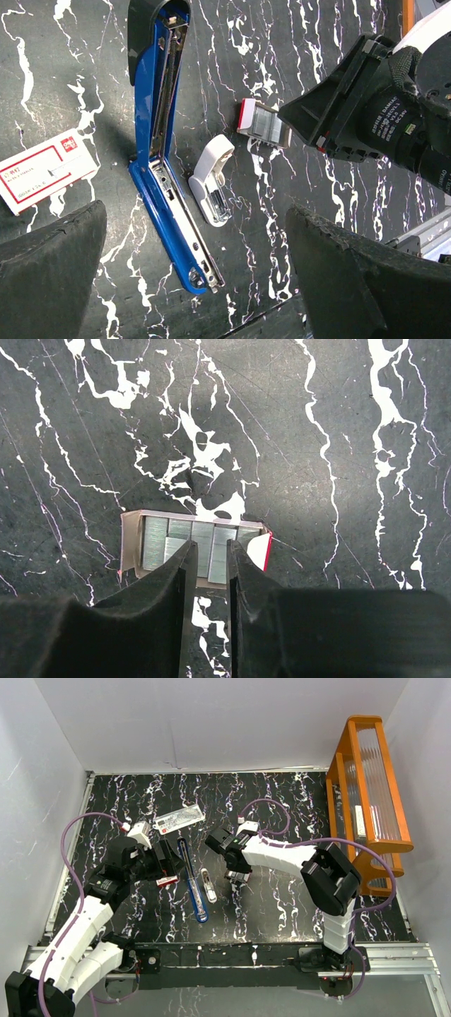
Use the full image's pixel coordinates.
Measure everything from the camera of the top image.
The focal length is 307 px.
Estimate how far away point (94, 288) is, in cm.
26.4
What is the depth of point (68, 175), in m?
0.24
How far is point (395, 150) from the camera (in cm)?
22.0
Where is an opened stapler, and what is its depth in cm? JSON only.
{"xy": [157, 141], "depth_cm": 23.8}
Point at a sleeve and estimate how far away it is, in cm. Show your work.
Pixel: (407, 68)
Edges: (400, 92), (406, 46)
Size in pixels = sqrt((406 - 400)^2 + (92 - 46)^2) = 46 px
True size ≈ 3.2 cm
Depth = focal length * true size / size in pixels = 307 * 3.2 / 46 = 21.4 cm
